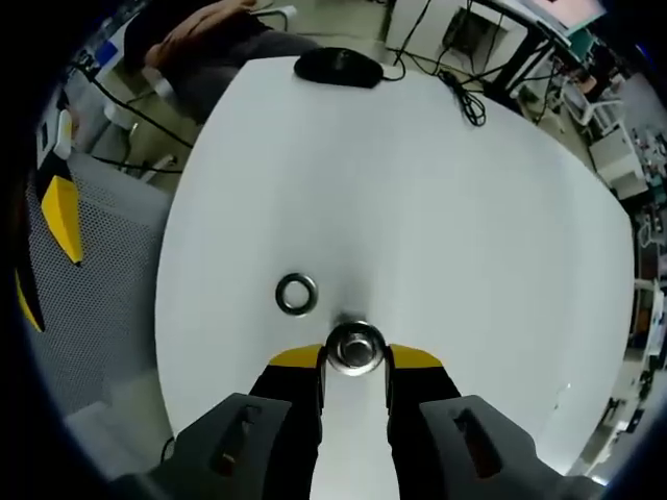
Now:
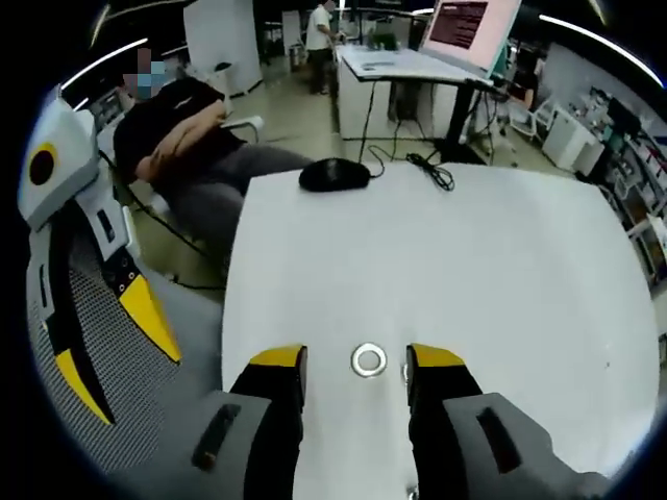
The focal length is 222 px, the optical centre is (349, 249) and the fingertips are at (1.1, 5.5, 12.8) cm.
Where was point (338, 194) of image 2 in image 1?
[337, 89]
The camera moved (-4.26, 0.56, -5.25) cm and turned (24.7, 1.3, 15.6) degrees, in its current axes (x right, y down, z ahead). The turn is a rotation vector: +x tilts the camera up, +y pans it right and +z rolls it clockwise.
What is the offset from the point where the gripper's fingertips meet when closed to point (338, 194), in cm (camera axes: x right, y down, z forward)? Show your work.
In image 1: (337, 89)
Lens distortion: too large to triangulate
Depth by eye ~ 33.6 cm
Right of the camera ~ -1.7 cm
Down from the camera ~ -8.5 cm
From the fingertips = (right, down, depth) - fingertips = (-1.7, -8.5, 33.6) - (1.1, 5.5, 12.8) = (-2.8, -14.0, 20.8) cm
Between the fingers? no
